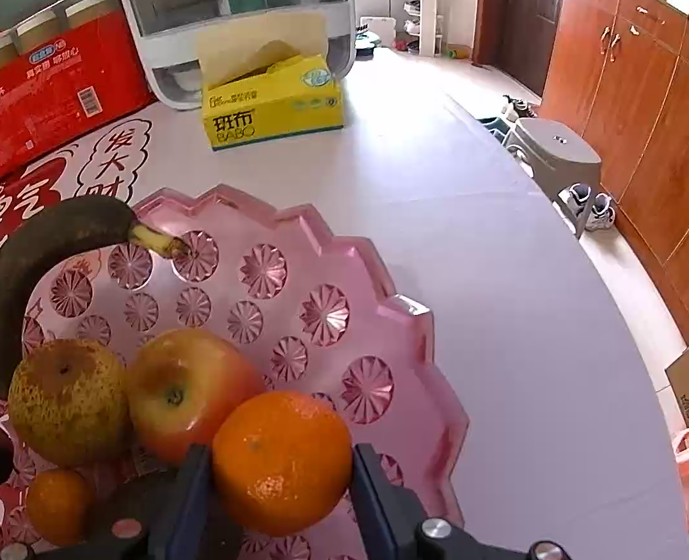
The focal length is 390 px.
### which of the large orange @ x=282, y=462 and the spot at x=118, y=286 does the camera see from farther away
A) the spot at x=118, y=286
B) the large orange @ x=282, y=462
A

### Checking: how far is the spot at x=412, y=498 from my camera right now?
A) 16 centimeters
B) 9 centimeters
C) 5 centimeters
B

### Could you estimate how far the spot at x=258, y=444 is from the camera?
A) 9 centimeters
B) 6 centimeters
A

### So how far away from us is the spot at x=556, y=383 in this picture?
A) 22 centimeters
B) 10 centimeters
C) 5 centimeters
A

